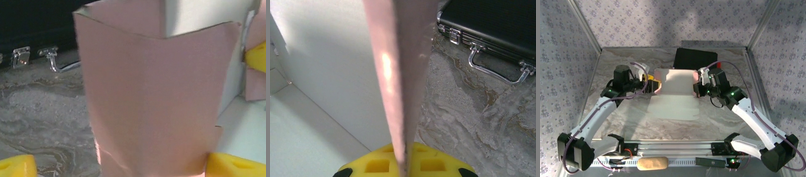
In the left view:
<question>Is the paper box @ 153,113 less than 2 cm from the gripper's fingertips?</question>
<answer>no</answer>
